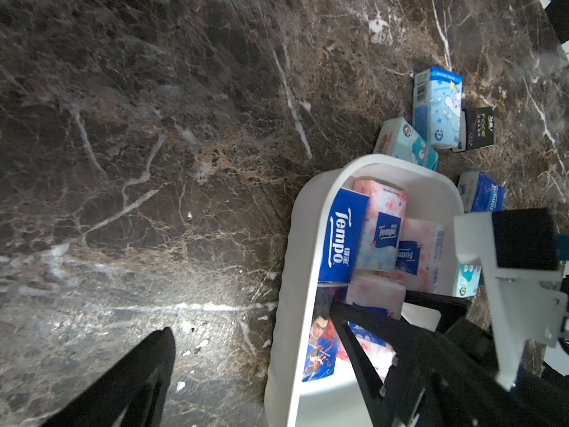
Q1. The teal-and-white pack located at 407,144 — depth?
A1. 216 millimetres

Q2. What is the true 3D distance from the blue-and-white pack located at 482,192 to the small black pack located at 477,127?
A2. 76 millimetres

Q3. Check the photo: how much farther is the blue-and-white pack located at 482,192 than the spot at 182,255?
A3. 109 millimetres

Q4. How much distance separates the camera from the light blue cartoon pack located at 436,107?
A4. 236 millimetres

